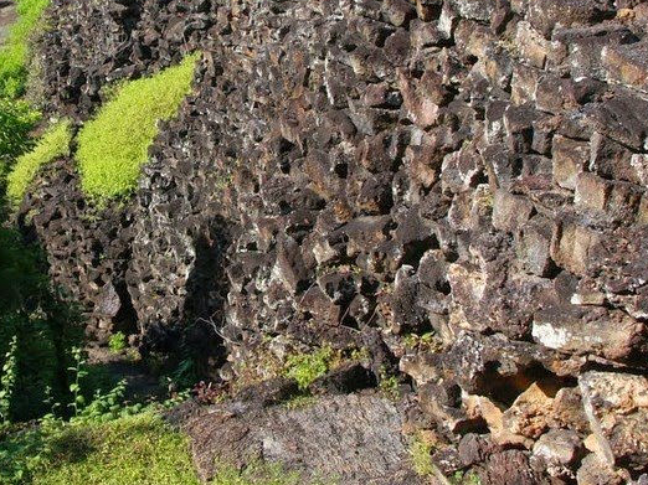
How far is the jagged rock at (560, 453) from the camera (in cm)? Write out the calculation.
Edge pixels: (531, 453), (583, 453)
Physical size ≈ 29.2 cm
Size in the image = 583 - 531 = 52 px
Focal length ≈ 960 px
Distance from the camera = focal length * physical size / size in the image = 960 * 29.2 / 52 = 539.1 cm
